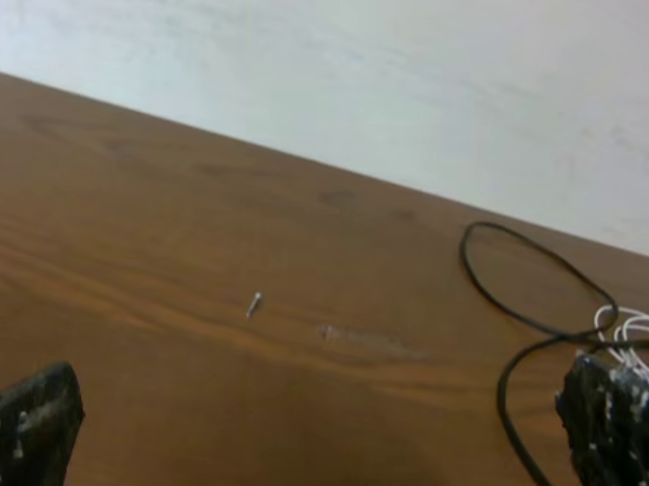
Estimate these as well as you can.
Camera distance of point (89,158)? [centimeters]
roughly 47.3cm

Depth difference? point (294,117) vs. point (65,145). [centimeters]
roughly 11.0cm

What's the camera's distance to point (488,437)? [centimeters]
roughly 31.3cm

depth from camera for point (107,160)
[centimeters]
roughly 48.0cm

